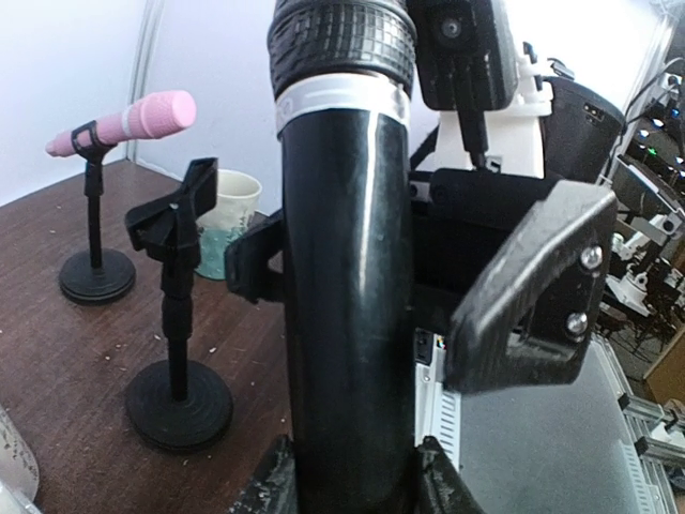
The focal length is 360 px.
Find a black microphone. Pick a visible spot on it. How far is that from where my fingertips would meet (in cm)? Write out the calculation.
Where the fingertips would meet: at (355, 454), depth ≈ 9.3 cm
Black microphone: at (340, 54), depth ≈ 7.7 cm
Ahead = object depth - fingertip depth = 7.7 - 9.3 = -1.6 cm
Right of the fingertips ≈ -0.4 cm
Down from the fingertips ≈ -10.5 cm
Total distance = √(ahead² + right² + down²) = √((-1.6)² + (-0.4)² + (-10.5)²) = 10.6 cm
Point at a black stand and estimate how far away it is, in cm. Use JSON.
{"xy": [96, 277], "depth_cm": 38.6}
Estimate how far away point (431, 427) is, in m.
0.396
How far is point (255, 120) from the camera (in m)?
0.704
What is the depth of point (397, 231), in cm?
8.2
